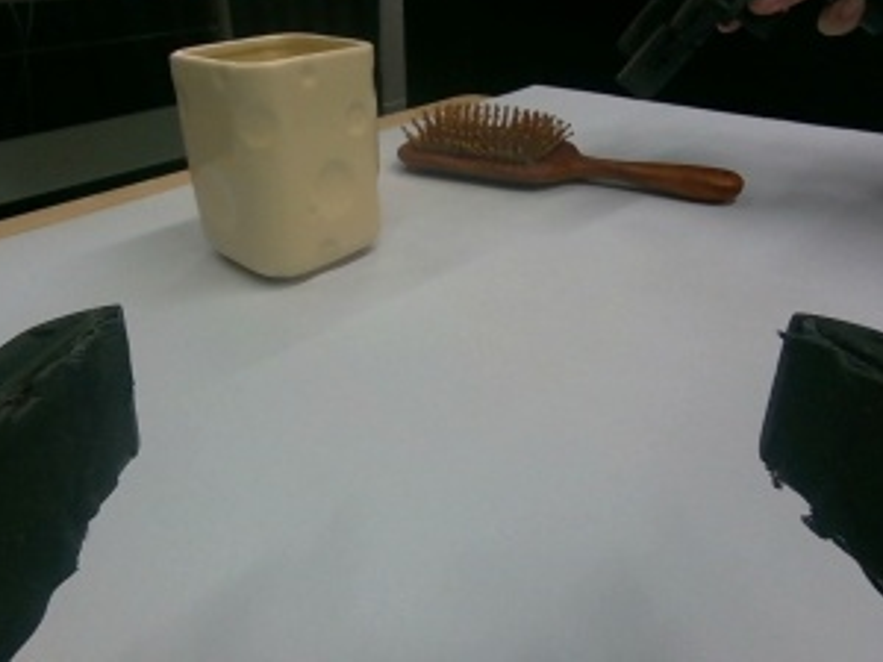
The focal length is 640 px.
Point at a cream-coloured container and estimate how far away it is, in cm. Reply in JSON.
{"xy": [278, 89], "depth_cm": 28.6}
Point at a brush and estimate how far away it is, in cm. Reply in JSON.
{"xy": [478, 139], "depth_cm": 45.2}
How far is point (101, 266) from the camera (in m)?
0.37
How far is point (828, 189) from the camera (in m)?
0.42
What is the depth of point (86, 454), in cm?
8.1
